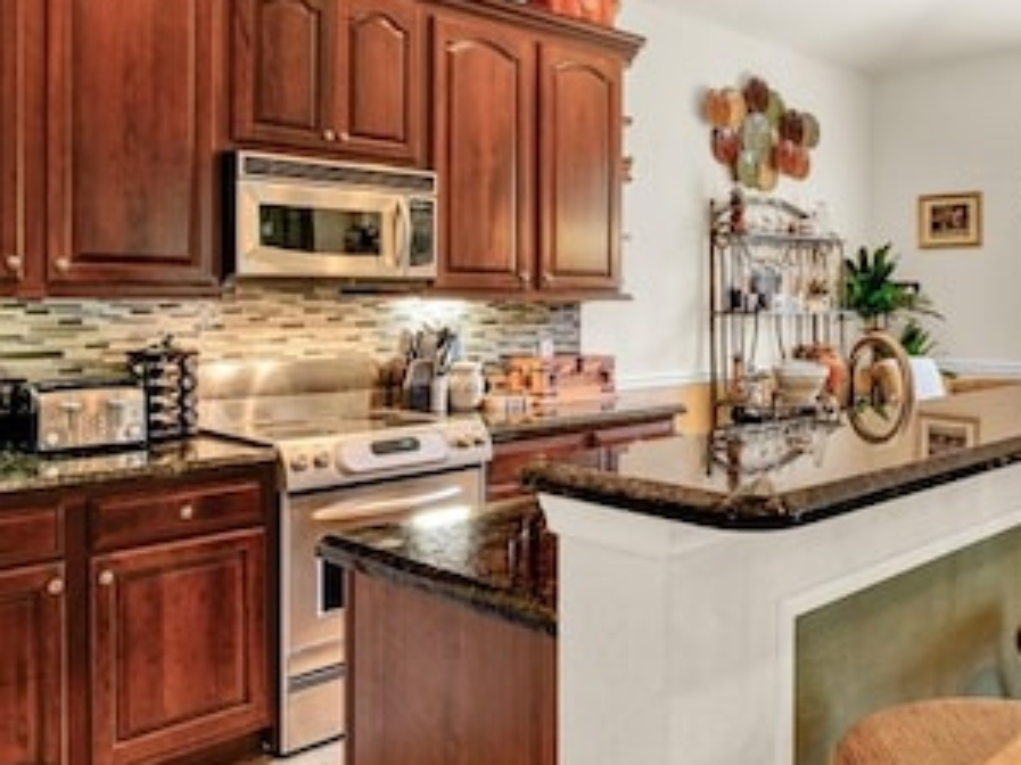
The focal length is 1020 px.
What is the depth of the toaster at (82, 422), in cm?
284.3
